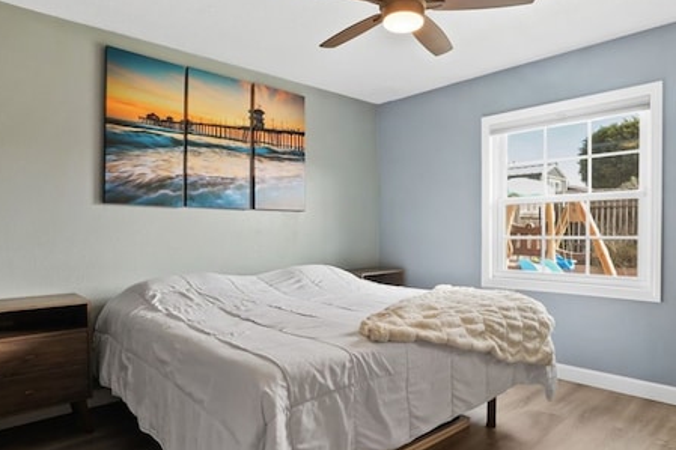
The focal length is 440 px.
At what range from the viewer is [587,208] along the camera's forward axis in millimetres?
3322

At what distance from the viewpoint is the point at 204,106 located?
3454mm

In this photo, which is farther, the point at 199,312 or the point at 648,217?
the point at 648,217

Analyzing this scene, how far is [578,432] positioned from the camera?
2.42 m

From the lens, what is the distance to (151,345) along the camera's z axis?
212 cm

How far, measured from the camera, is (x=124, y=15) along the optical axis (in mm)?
2864

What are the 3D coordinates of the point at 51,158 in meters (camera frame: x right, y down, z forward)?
(-1.79, -0.42, 2.87)

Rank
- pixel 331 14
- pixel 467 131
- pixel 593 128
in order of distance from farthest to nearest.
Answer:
pixel 467 131 > pixel 593 128 > pixel 331 14

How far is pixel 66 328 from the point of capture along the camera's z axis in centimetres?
257

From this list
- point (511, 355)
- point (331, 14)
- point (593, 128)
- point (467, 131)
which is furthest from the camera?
point (467, 131)

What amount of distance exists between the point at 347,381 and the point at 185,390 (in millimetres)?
654

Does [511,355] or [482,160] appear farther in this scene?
[482,160]

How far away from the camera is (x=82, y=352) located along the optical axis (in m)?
2.56

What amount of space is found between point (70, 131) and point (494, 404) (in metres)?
3.16

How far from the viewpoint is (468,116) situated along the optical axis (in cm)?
395

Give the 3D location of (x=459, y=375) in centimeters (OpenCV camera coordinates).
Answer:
(57, 71, 201)

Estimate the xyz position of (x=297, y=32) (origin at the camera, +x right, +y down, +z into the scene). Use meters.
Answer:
(-0.27, -1.32, 3.03)

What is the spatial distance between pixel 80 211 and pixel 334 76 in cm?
225

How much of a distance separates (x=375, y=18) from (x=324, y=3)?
1.92ft

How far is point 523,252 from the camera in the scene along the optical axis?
12.2ft

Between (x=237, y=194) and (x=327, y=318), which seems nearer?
(x=327, y=318)

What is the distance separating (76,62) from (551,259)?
3.79 metres

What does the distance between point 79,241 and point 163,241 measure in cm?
53
